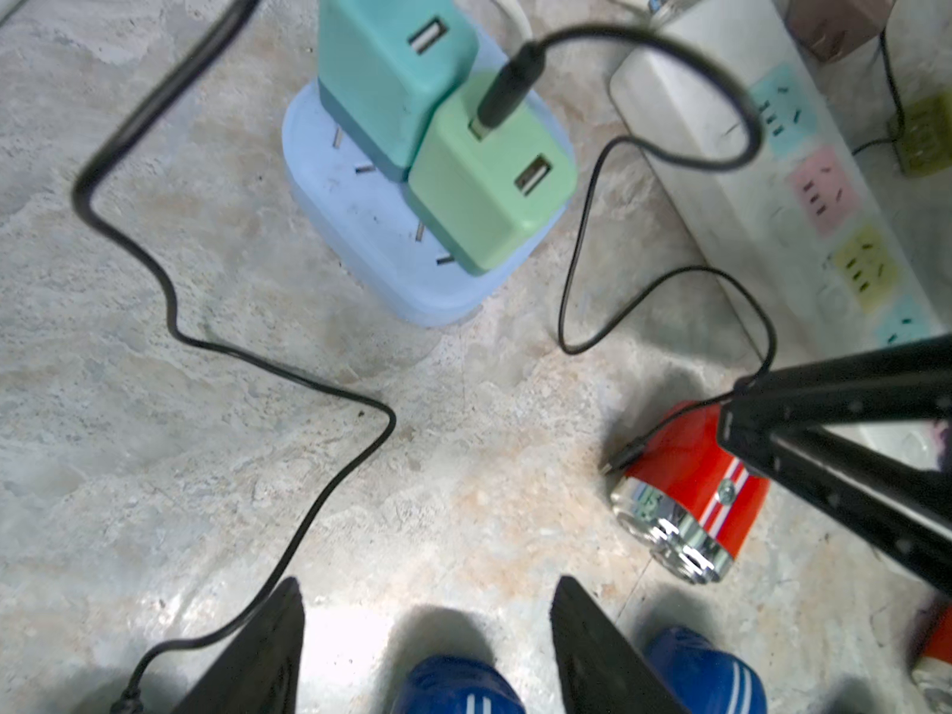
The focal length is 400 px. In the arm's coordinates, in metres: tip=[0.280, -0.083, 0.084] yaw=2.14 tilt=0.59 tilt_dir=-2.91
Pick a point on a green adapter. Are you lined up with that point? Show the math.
Green adapter: pixel (488, 179)
Going straight down, the gripper lands at: (388, 507)
Gap right in the picture ≈ 0.017 m
Gap up in the picture ≈ 0.097 m
Picture right, in the arm's axes = (cos(yaw), sin(yaw)) = (cos(2.14), sin(2.14)) = (-0.539, 0.842)
Picture up, in the arm's axes = (-sin(yaw), cos(yaw)) = (-0.842, -0.539)
Move = gap right × picture right + gap up × picture up = 0.017 × (-0.539, 0.842) + 0.097 × (-0.842, -0.539) = (-0.091, -0.038) m
New position = tip + move = (0.280, -0.083) + (-0.091, -0.038) = (0.189, -0.121) m
Length of the move = √((-0.091)² + (-0.038)²) = 0.099 m
Lined up (within 0.02 m)? 0.099 ≥ 0.02, so no
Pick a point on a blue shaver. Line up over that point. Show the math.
Blue shaver: pixel (458, 685)
Going straight down, the gripper lands at: (388, 507)
Gap right in the picture ≈ 0.026 m
Gap up in the picture ≈ -0.061 m
Picture right, in the arm's axes = (cos(yaw), sin(yaw)) = (cos(2.14), sin(2.14)) = (-0.539, 0.842)
Picture up, in the arm's axes = (-sin(yaw), cos(yaw)) = (-0.842, -0.539)
Move = gap right × picture right + gap up × picture up = 0.026 × (-0.539, 0.842) + (-0.061) × (-0.842, -0.539) = (0.037, 0.055) m
New position = tip + move = (0.280, -0.083) + (0.037, 0.055) = (0.317, -0.028) m
Length of the move = √(0.037² + 0.055²) = 0.066 m
Lined up already (within 0.02 m)? 0.066 ≥ 0.02, so no
